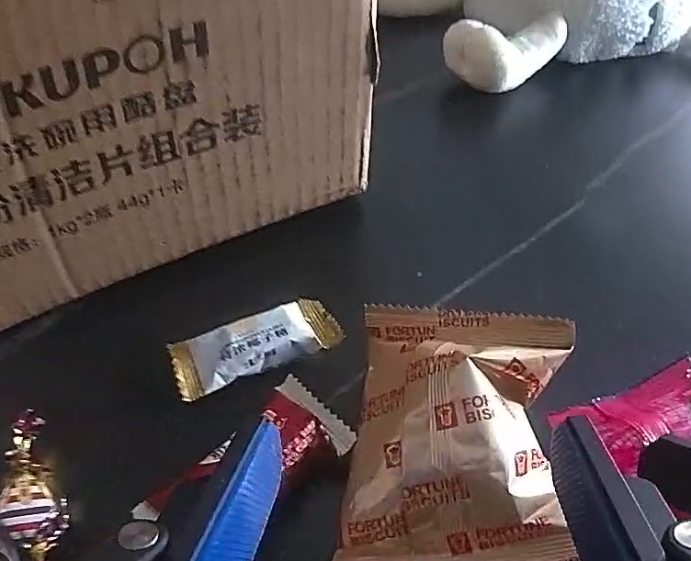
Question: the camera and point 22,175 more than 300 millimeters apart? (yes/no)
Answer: No.

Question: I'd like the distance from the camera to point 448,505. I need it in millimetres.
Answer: Approximately 133 millimeters.

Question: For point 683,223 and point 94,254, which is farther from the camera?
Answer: Point 683,223.

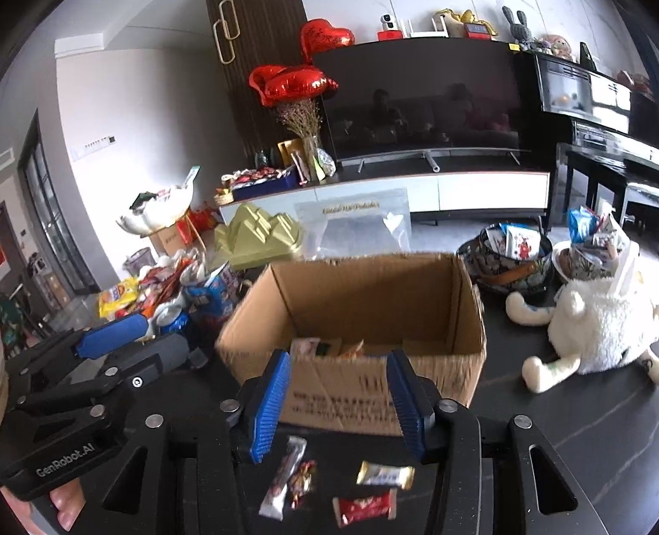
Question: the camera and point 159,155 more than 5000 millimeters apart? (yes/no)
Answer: No.

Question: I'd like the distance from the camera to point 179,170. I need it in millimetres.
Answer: Approximately 2386 millimeters.

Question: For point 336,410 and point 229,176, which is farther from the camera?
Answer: Point 229,176.

